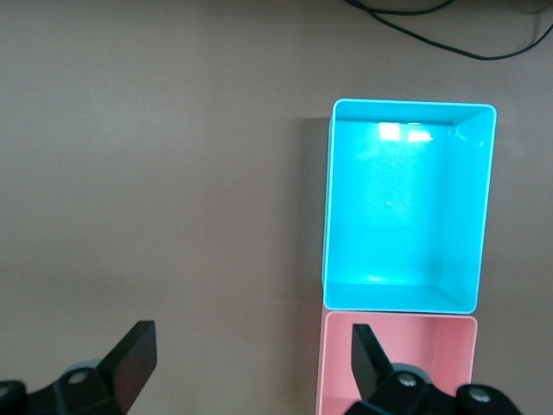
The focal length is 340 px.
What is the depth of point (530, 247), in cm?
60.6
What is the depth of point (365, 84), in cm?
57.9
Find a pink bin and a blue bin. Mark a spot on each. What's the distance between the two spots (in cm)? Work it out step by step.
Pink bin: at (436, 343), depth ~ 62.2 cm
Blue bin: at (409, 163), depth ~ 59.4 cm
Offset across the image ~ 33.9 cm
Depth offset = 62.2 - 59.4 = 2.8 cm
Straight-line distance = sqrt(offset across the image**2 + depth offset**2) = sqrt(33.9**2 + 2.8**2) = 34.0 cm
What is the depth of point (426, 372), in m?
0.630
